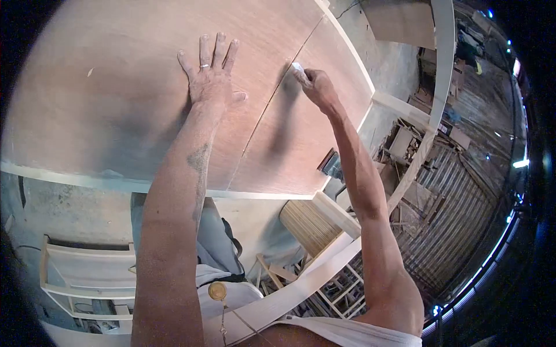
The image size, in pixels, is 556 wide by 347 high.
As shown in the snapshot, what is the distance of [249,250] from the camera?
6.435ft

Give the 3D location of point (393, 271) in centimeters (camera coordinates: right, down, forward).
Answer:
(16.8, 13.0, 17.8)

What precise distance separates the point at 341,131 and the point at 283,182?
0.34m

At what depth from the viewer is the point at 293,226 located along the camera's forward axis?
68.75 inches

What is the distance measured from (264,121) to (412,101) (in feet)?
11.11

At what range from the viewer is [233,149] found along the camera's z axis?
419mm

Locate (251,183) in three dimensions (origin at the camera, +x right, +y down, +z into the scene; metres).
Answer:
(-0.064, 0.017, 0.526)

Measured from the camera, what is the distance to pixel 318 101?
1.057 feet

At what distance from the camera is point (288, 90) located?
0.41 metres

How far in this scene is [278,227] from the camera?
83.54 inches

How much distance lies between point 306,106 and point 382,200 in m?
0.34

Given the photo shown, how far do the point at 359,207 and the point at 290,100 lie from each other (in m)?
0.32

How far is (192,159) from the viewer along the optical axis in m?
0.18

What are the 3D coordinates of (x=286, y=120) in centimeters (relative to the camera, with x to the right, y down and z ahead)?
(3.8, -15.9, 47.6)

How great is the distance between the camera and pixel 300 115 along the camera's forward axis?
1.612 feet

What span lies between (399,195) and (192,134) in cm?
77.0

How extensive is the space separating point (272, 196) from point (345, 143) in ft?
1.29

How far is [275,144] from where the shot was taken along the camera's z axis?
1.646 feet
